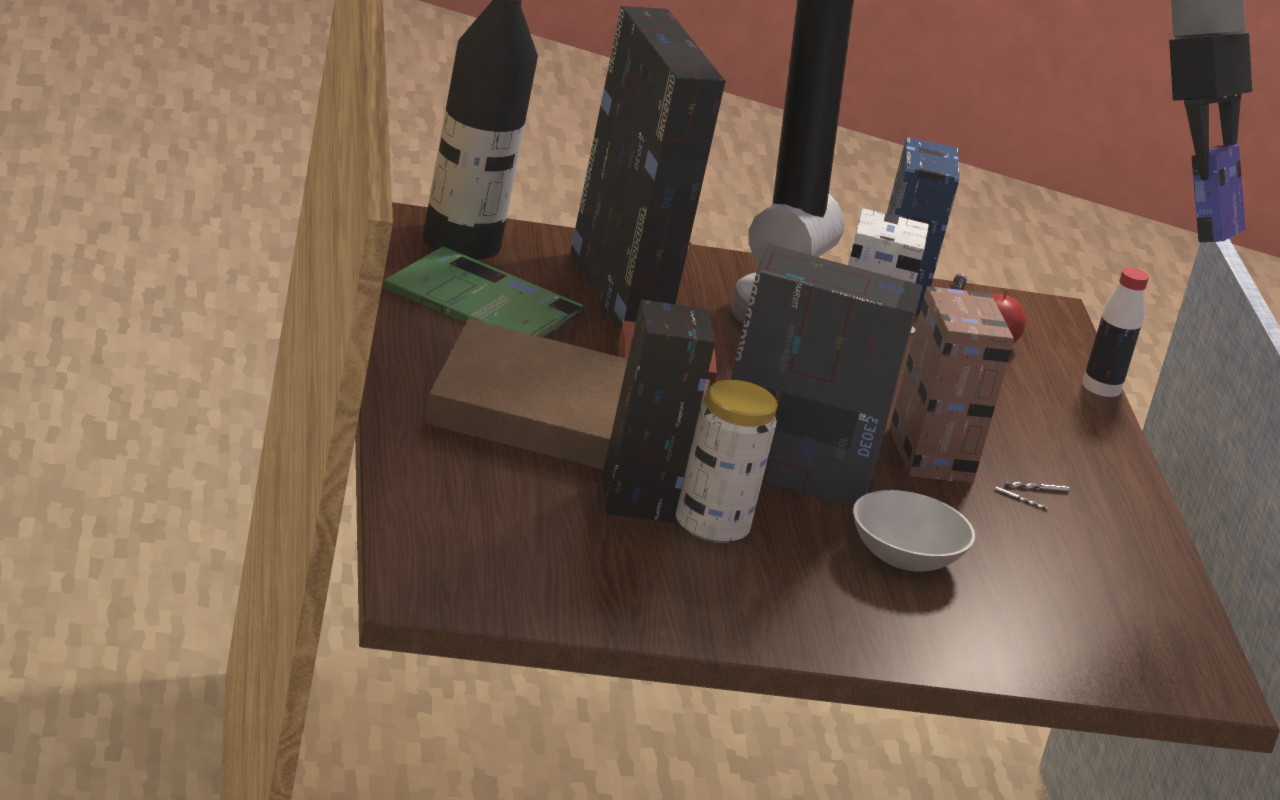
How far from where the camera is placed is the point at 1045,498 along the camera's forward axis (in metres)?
3.275

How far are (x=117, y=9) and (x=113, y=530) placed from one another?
1777 mm

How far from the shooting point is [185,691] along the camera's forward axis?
3.843 metres

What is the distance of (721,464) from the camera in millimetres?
3016

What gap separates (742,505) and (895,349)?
219mm

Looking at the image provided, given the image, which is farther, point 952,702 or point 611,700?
point 611,700

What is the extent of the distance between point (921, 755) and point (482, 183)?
104.0cm

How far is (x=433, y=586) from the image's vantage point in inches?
113.80

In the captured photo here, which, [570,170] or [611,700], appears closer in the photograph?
[611,700]

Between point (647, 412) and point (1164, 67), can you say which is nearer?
point (647, 412)

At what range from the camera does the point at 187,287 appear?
4.775 meters

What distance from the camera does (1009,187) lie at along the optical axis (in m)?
5.750

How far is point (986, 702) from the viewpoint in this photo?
291.9 cm

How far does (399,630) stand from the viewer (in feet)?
9.273

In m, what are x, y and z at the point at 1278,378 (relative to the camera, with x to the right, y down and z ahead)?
(0.686, -0.023, 3.422)

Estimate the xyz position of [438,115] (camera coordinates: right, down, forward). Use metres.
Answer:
(-0.350, -0.494, 5.530)

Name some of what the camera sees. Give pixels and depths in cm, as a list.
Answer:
- bowl [912,530]: 314.1 cm

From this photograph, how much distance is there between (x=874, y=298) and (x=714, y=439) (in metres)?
0.222
